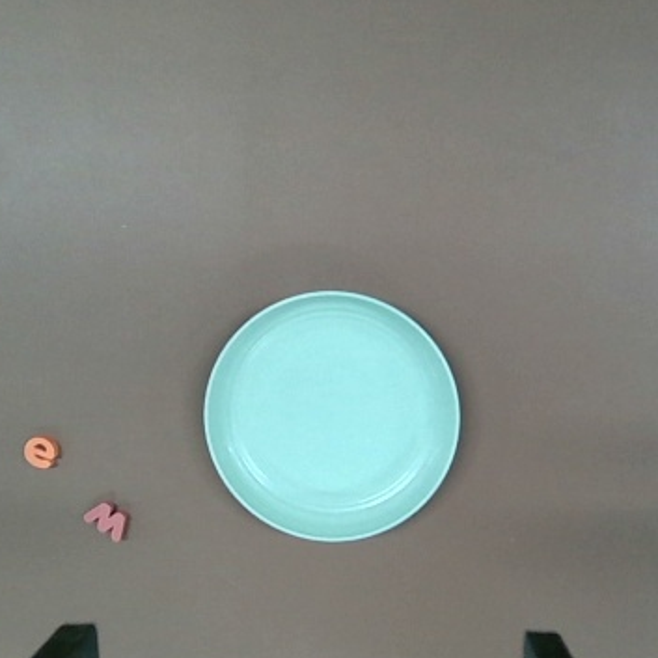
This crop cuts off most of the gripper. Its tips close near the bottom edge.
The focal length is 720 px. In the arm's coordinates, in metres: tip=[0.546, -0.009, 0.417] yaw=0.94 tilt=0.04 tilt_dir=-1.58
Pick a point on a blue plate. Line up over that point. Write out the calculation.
Blue plate: at (332, 397)
Going straight down, the gripper lands at: (364, 384)
Gap right in the image ≈ -0.025 m
Gap up in the image ≈ -0.011 m
Image right, in the arm's axes = (cos(yaw), sin(yaw)) = (cos(0.94), sin(0.94)) = (0.590, 0.808)
Image up, in the arm's axes = (-sin(yaw), cos(yaw)) = (-0.808, 0.590)
Move = gap right × image right + gap up × image up = -0.025 × (0.590, 0.808) + (-0.011) × (-0.808, 0.590) = (-0.006, -0.027) m
Goal = tip + move = (0.546, -0.009) + (-0.006, -0.027) = (0.540, -0.036) m
Length of the move = √((-0.006)² + (-0.027)²) = 0.028 m
Lined up before the move (within 0.02 m)? 0.028 ≥ 0.02, so no
